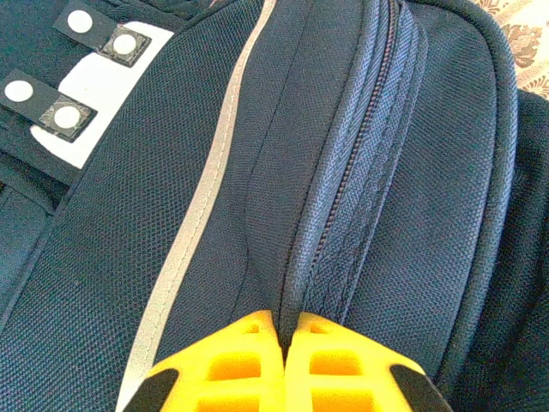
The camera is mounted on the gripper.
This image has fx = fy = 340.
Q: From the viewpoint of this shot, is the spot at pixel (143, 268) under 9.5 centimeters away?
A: no
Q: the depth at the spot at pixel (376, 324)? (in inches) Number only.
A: 3.6
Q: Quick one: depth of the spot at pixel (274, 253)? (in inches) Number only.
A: 3.5
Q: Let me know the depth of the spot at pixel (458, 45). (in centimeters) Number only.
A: 10.7
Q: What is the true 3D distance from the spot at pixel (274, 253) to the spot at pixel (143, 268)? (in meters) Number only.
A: 0.057
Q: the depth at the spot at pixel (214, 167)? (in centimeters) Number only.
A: 12.4
